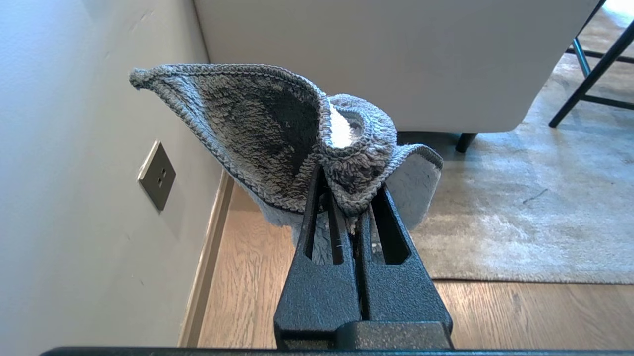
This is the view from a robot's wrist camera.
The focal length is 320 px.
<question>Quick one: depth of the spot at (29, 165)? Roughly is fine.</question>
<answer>29 centimetres, roughly.</answer>
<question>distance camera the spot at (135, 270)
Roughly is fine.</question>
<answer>It's about 48 centimetres away.</answer>
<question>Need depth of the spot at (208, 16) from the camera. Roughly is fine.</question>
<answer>That's 68 centimetres.</answer>
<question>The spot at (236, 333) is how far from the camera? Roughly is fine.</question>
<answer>The camera is 71 centimetres from the spot at (236, 333).</answer>
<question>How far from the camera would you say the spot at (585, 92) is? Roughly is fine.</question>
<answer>106 centimetres or so.</answer>
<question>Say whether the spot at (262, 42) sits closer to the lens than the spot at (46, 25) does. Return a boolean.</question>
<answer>false</answer>
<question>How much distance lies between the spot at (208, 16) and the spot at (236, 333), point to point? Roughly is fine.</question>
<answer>About 69 centimetres, straight-line.</answer>
